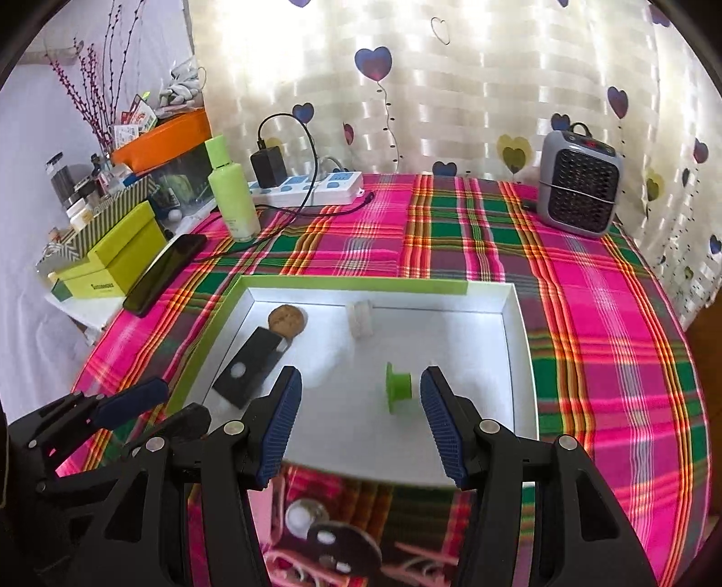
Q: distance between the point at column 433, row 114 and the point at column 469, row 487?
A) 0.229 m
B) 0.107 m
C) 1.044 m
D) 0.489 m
D
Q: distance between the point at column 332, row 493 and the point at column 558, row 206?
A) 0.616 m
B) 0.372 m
B
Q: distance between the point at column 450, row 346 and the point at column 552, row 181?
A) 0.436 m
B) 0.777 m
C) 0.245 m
C
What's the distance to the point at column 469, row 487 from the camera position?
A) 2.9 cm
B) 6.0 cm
B
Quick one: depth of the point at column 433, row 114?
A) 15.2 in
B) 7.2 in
A
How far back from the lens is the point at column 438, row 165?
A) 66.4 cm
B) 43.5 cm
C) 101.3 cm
B
